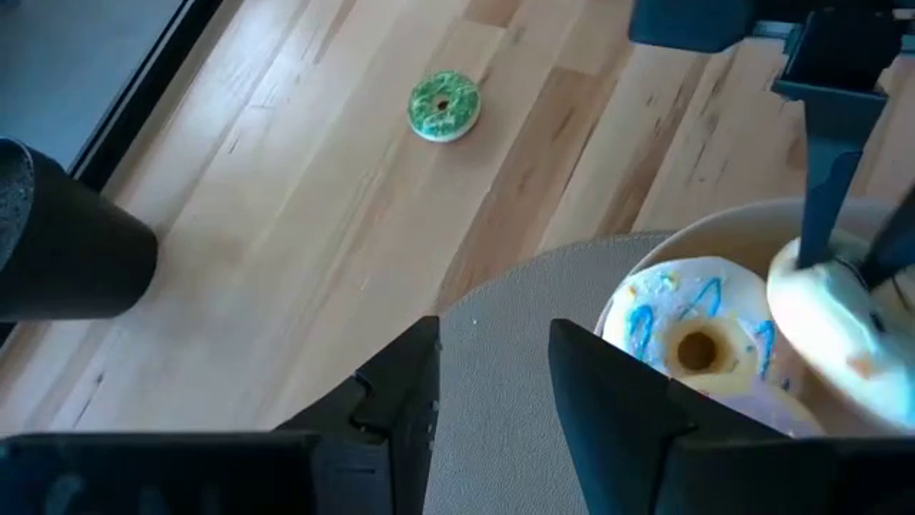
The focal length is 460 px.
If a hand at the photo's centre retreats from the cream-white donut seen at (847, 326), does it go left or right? Left.
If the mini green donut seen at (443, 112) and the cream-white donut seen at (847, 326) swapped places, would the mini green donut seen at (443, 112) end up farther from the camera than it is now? No.
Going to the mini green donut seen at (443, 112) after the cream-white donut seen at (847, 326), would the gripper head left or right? Left.
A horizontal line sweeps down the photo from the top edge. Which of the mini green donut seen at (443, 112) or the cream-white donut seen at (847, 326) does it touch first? The mini green donut.
